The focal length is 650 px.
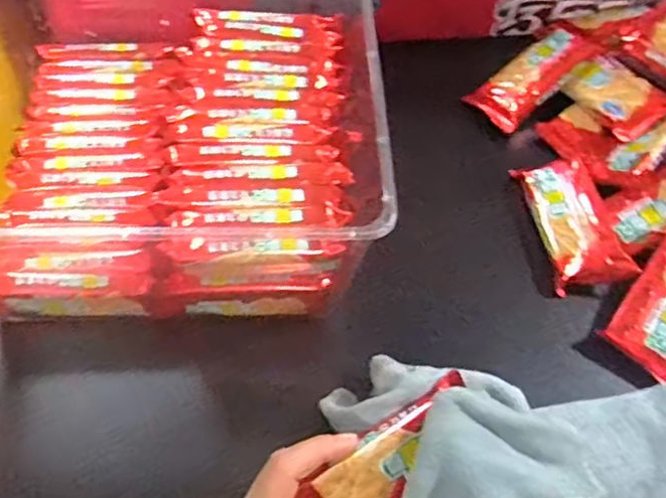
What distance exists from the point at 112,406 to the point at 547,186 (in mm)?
380

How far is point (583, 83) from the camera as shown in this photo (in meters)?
0.587

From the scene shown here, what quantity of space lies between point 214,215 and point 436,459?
18.9 centimetres

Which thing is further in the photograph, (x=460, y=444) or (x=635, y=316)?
(x=635, y=316)

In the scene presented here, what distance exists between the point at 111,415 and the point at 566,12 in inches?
22.50

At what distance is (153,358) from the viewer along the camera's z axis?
1.570ft

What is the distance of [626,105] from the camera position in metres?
0.560

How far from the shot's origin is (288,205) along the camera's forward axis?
402 millimetres

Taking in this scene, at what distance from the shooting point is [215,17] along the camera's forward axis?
500 millimetres

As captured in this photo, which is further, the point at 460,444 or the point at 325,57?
the point at 325,57

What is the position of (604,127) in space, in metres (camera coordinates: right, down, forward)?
(0.236, -0.107, 0.569)

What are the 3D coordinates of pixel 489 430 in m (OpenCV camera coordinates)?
(0.085, 0.098, 0.363)

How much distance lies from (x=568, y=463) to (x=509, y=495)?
42mm

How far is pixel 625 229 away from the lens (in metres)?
0.520

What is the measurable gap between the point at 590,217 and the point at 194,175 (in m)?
0.309

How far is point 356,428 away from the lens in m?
0.390

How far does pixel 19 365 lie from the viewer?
453mm

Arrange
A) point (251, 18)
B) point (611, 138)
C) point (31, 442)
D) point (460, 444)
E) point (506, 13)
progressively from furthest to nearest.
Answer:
point (506, 13), point (611, 138), point (251, 18), point (31, 442), point (460, 444)

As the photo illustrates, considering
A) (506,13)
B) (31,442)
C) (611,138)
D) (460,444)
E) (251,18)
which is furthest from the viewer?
(506,13)

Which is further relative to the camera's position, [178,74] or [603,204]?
[603,204]

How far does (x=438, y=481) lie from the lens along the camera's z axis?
36.3 cm

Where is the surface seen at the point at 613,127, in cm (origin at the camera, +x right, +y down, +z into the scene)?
(24.1, -10.6, 56.3)

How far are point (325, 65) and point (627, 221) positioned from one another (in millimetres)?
269
